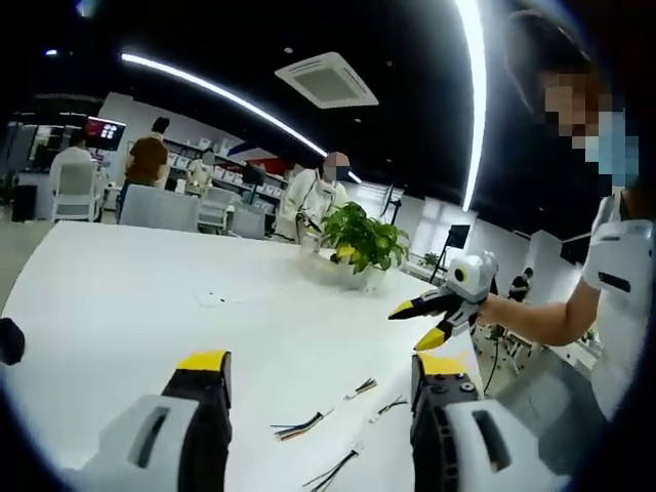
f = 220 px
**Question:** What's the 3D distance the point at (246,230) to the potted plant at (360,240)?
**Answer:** Roughly 97.7 in.

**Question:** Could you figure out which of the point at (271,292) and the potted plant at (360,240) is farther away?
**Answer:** The potted plant at (360,240) lies farther out.

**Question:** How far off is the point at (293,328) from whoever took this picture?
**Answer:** 16.4 in from the camera.

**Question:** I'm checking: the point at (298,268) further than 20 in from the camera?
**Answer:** Yep

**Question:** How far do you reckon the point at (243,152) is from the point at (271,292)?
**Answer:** Somewhere around 235.9 in.

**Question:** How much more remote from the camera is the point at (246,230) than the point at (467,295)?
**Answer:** It's 103.4 in deeper.

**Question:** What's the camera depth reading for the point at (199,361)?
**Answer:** It's roughly 3.3 in from the lens.

